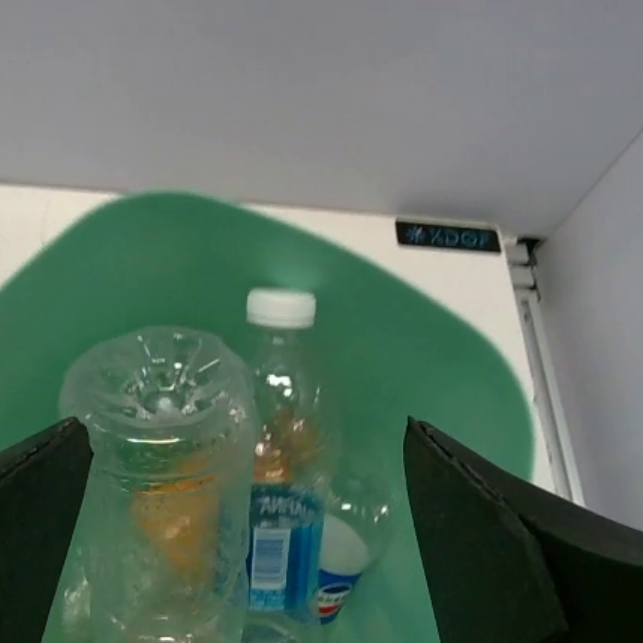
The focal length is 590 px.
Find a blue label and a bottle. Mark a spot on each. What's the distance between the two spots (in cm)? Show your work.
Blue label: at (285, 513), depth ≈ 27.8 cm
Bottle: at (275, 637), depth ≈ 29.8 cm
Gap across the image ≈ 6.9 cm
Depth gap = 29.8 - 27.8 = 2.0 cm
Total distance = √(gap across the image² + depth gap²) = √(6.9² + 2.0²) = 7.2 cm
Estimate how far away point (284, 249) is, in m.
0.266
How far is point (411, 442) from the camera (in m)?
0.145
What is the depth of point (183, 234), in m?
0.267
